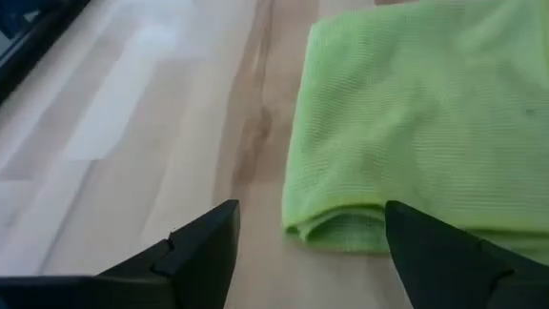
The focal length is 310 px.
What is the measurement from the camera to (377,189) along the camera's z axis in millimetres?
122

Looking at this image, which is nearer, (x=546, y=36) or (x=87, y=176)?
(x=546, y=36)

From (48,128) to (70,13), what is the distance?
6.81 inches

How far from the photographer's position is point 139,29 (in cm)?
29.7

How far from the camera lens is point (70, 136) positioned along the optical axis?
0.23m

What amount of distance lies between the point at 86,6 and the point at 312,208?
0.38m

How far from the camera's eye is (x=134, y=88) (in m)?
0.24

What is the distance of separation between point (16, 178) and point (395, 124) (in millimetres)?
244

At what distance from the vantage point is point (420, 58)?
163mm

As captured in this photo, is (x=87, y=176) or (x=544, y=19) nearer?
(x=544, y=19)

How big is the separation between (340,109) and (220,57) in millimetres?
123

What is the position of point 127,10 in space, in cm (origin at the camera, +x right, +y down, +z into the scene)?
(-15.4, -15.1, 32.8)

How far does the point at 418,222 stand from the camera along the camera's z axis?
0.08 m

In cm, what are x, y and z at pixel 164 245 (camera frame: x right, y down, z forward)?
(-2.5, 2.1, 7.1)

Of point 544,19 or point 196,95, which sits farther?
point 196,95

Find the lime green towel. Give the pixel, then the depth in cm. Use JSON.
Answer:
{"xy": [435, 128], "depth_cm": 13.7}

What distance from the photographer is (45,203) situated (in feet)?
0.64

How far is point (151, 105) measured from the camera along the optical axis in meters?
0.23
